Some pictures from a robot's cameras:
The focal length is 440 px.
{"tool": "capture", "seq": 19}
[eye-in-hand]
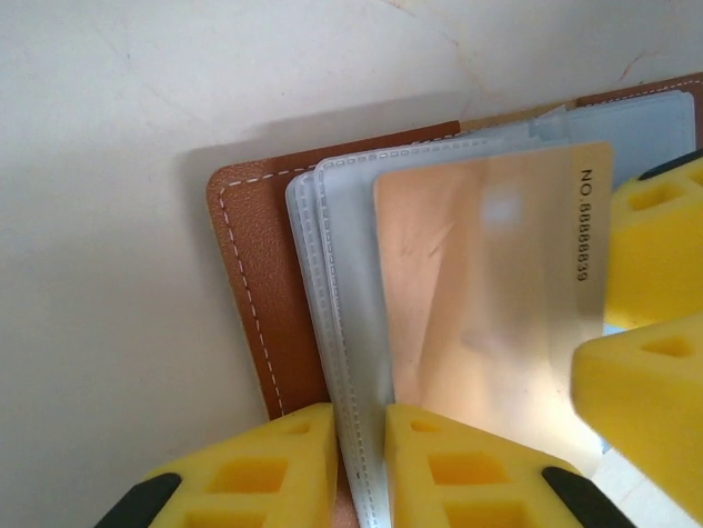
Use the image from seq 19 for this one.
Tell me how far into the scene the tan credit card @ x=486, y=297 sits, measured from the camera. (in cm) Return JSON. {"answer_cm": 9.4}
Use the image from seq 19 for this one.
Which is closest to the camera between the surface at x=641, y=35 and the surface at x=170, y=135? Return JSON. {"answer": "surface at x=170, y=135"}
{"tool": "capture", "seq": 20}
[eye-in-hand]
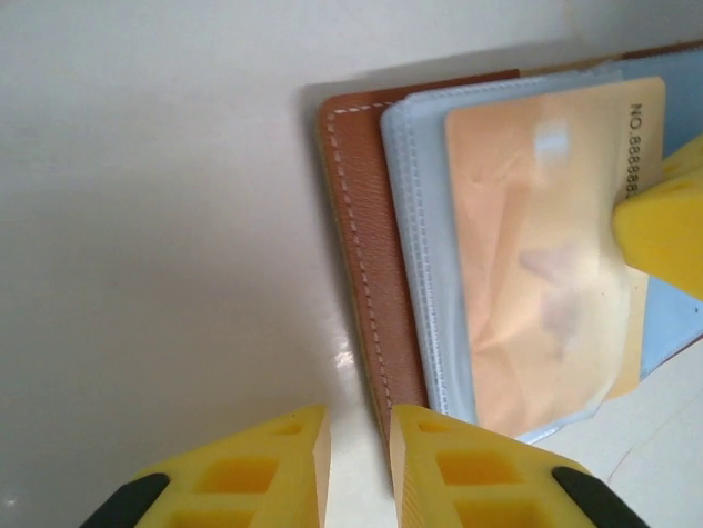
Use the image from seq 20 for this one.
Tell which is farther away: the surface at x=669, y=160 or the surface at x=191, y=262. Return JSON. {"answer": "surface at x=669, y=160"}
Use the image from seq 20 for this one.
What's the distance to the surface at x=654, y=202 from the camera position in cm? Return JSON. {"answer_cm": 10.0}
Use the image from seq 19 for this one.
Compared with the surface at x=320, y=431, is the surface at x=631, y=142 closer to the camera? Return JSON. {"answer": false}
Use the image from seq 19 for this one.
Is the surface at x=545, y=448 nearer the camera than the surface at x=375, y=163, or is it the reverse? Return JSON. {"answer": "surface at x=375, y=163"}
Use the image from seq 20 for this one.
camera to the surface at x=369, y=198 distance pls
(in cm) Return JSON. {"answer_cm": 9.6}
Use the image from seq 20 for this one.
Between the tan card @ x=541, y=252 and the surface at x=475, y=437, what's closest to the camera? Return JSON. {"answer": "surface at x=475, y=437"}
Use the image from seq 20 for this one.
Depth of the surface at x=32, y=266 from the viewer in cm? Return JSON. {"answer_cm": 7.5}
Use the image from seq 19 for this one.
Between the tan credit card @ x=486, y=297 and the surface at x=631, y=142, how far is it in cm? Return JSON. {"answer_cm": 6.0}
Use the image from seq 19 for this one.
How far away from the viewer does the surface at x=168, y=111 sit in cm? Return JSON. {"answer_cm": 7.8}
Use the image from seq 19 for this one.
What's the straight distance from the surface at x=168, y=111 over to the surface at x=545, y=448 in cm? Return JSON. {"answer_cm": 11.6}
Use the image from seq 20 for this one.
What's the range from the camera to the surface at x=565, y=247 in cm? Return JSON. {"answer_cm": 10.9}
